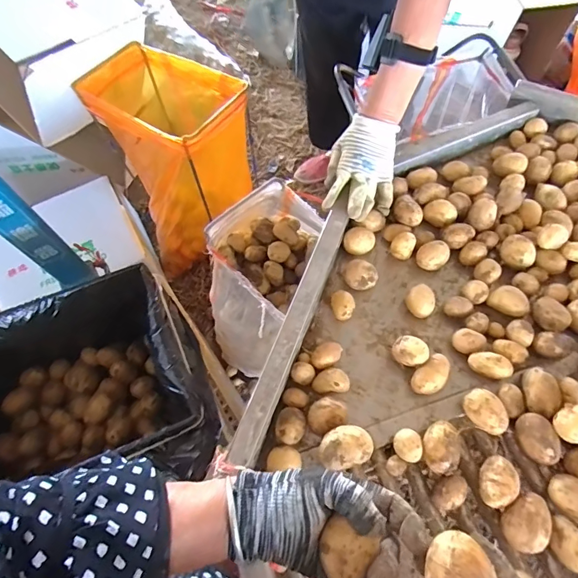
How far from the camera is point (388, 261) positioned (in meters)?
0.599

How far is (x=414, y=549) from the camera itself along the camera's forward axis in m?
0.299

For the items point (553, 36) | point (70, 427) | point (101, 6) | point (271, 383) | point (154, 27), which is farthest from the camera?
point (553, 36)

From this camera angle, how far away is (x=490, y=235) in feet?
1.915

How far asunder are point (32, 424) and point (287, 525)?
677 mm

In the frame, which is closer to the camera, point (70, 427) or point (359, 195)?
point (359, 195)

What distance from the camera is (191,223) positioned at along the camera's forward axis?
1244 mm

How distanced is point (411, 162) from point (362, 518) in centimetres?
51.4

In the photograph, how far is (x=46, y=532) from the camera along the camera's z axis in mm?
269

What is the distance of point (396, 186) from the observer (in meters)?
0.619

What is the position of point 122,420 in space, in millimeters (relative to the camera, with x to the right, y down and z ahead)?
(-300, 237, 737)

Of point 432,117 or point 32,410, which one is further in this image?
point 432,117

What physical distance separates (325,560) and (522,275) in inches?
17.23

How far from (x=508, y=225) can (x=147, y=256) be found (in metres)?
0.893

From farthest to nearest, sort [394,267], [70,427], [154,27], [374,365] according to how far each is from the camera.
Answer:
[154,27] → [70,427] → [394,267] → [374,365]

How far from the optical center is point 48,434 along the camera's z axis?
30.12 inches

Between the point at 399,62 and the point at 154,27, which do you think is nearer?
the point at 399,62

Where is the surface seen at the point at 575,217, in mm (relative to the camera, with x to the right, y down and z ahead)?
(417, -104, 596)

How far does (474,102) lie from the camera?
2.781 feet

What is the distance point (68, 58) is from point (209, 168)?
33.1cm

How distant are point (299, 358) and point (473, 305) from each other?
23.8cm

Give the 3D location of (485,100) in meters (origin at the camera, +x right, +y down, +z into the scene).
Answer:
(0.386, -0.369, 0.802)

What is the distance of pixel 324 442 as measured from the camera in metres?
0.440
